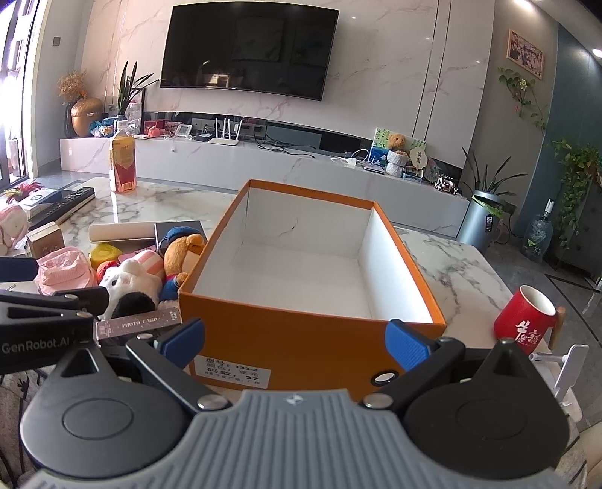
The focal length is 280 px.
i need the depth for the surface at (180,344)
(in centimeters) That's 10.1 centimeters.
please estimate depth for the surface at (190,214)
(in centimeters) Somewhere near 47.0 centimeters.
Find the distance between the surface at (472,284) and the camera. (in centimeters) Maybe 49.4 centimeters.
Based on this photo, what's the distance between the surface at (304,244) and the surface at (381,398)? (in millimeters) They're about 393 millimeters apart.
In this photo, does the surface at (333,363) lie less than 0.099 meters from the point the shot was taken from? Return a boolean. false
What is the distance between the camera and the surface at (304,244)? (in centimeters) Estimated at 44.8 centimeters.
